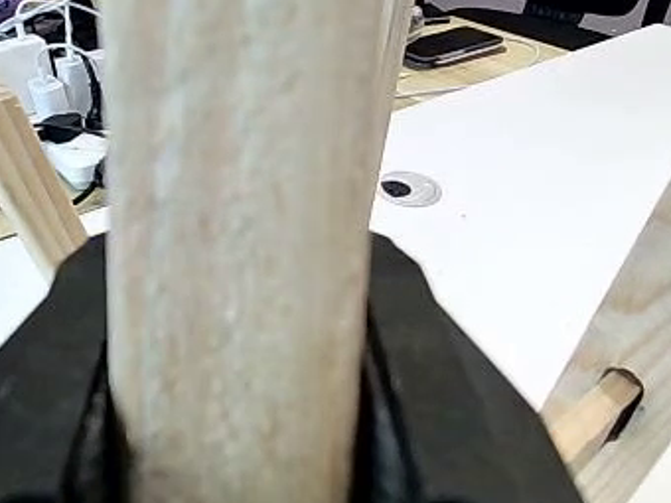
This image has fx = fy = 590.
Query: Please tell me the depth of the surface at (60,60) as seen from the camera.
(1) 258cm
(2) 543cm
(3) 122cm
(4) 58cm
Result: 4
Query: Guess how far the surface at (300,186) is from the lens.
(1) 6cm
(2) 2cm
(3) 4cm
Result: 1
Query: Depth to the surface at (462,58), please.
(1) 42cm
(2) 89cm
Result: 2
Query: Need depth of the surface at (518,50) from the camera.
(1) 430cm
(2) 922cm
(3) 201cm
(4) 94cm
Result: 4
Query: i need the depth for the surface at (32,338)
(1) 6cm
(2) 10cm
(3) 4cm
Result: 1
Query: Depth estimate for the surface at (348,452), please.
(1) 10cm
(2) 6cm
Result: 2
